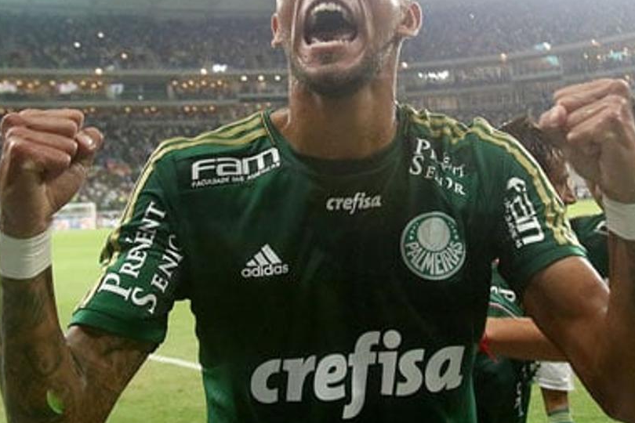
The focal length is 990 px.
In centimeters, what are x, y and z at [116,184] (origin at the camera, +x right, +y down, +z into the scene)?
(-1387, -198, 7067)

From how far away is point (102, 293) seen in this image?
2.44 m

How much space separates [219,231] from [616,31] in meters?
75.7

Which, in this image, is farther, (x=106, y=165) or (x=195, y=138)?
(x=106, y=165)

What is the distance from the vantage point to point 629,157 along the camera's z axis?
224 centimetres

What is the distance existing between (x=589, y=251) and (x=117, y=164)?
7273cm

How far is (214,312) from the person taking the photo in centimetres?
244

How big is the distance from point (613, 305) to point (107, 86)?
78705mm

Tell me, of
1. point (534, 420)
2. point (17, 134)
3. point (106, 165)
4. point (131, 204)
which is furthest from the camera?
point (106, 165)

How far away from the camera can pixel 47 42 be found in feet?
251

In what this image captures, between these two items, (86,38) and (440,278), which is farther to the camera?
(86,38)

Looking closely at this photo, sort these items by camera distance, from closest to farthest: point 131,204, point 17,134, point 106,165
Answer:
point 17,134
point 131,204
point 106,165

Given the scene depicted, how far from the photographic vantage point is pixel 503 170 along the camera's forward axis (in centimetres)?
258

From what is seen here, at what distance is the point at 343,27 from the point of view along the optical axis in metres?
2.54

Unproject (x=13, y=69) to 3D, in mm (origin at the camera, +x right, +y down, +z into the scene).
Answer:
(-21566, -10265, 72626)

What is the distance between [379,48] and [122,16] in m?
78.9

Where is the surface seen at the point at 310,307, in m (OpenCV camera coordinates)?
(-0.01, 0.23, 2.39)

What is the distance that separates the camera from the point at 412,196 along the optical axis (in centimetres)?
248

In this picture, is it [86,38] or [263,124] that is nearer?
[263,124]

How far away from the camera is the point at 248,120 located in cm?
266

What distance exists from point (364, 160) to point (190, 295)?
0.55 m

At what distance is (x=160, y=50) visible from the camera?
257 ft

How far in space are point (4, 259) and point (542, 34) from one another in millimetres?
79232
